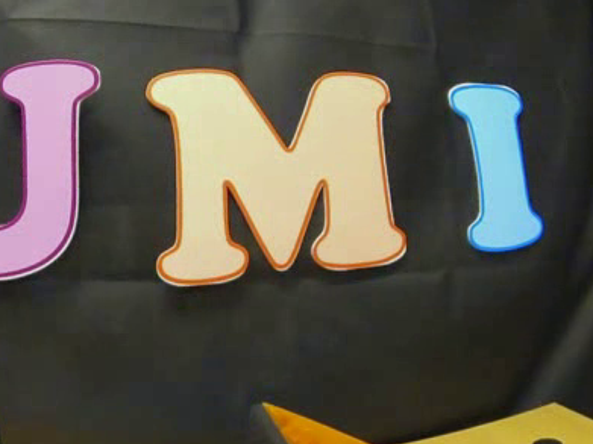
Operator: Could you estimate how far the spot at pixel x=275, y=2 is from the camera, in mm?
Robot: Its depth is about 669 mm.
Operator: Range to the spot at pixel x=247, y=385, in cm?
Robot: It's about 59.9 cm away.
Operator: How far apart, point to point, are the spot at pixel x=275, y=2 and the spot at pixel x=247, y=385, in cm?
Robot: About 61.8 cm, straight-line.
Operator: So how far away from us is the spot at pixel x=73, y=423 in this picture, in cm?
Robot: Maybe 53.2 cm.
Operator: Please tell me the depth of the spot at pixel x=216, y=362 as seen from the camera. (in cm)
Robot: The spot at pixel x=216, y=362 sits about 58.6 cm away.
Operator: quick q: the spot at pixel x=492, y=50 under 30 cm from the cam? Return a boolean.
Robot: false
